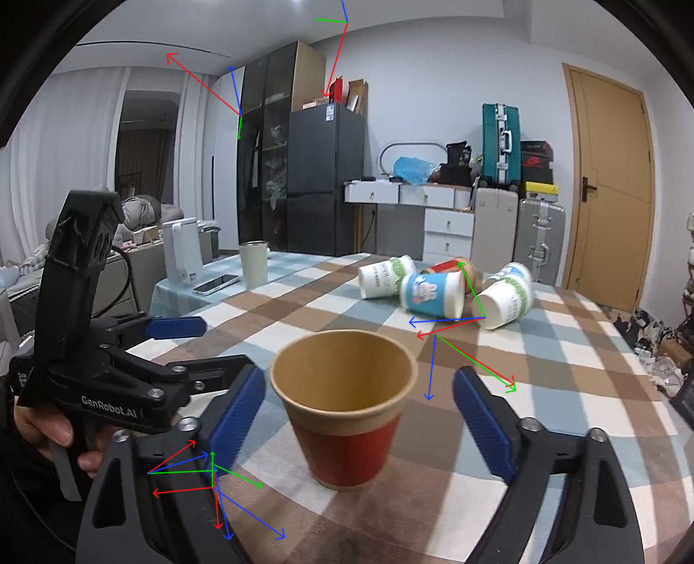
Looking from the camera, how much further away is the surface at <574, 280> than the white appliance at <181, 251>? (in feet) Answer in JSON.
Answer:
{"value_ft": 3.5}
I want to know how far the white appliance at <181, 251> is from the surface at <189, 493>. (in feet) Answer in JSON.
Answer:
{"value_ft": 3.0}
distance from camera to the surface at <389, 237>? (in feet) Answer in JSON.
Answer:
{"value_ft": 7.9}
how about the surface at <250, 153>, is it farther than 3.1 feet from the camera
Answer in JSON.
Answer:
{"value": true}
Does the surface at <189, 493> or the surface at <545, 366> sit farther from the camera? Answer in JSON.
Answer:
{"value": "surface at <545, 366>"}
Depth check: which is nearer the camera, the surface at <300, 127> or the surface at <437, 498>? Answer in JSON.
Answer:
{"value": "surface at <437, 498>"}
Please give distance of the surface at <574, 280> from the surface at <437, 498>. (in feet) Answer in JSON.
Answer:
{"value_ft": 8.3}
